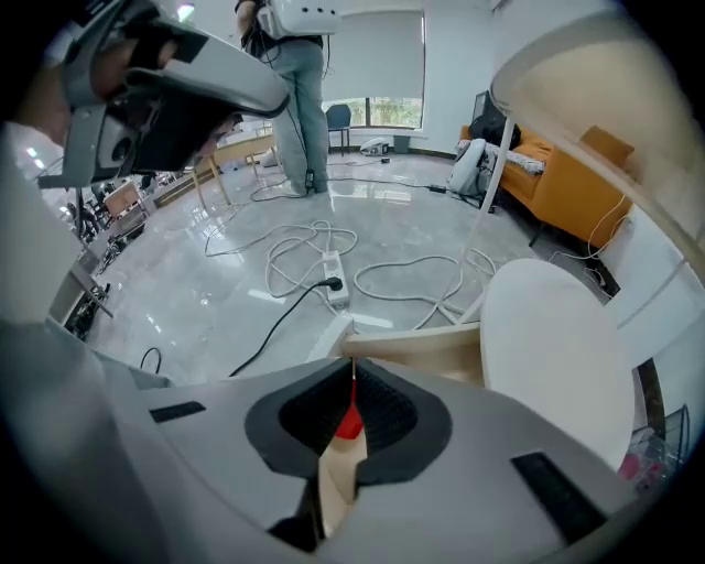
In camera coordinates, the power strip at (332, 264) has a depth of 510 millimetres.
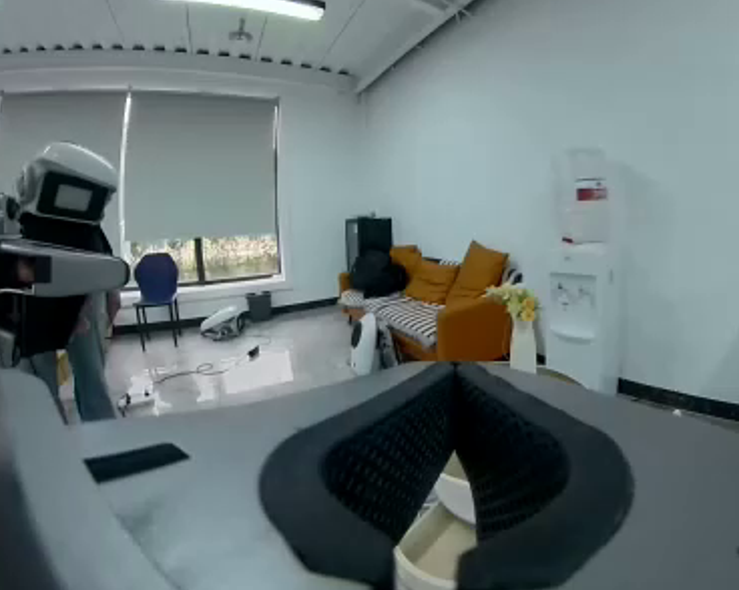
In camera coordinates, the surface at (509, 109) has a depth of 1552 millimetres.
